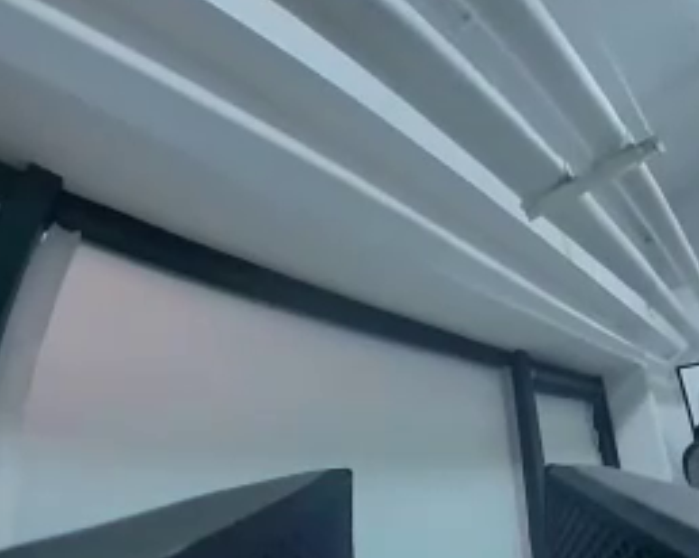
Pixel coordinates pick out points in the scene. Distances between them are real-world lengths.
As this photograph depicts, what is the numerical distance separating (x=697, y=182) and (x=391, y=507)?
10.814ft

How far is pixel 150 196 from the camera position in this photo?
0.814 metres

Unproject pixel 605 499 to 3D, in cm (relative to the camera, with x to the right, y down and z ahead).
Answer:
(4.8, 4.5, 6.4)

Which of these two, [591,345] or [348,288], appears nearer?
[348,288]

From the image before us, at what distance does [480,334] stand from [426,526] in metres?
0.691

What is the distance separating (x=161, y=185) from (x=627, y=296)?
1.980m

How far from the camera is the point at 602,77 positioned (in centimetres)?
180.6

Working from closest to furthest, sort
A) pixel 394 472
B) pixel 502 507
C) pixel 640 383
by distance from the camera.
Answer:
pixel 394 472 < pixel 502 507 < pixel 640 383

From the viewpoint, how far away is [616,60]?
1705mm

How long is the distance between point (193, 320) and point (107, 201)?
12.56 inches

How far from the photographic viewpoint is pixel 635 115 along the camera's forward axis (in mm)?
1984

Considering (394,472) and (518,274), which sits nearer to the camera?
(394,472)

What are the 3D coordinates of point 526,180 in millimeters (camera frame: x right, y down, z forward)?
(461, -267, 984)

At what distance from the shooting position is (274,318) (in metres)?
1.089

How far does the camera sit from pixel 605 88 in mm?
1864

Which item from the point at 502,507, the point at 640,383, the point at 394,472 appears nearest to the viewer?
the point at 394,472

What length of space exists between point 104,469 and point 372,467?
657 mm

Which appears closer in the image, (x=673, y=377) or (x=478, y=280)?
(x=478, y=280)

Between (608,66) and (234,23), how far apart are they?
2.020 metres

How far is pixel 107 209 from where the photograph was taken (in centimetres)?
85.6

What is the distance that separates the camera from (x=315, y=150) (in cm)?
90.8

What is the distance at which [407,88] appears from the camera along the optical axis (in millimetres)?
770

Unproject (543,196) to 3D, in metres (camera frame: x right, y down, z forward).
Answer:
(0.528, -0.234, 1.021)
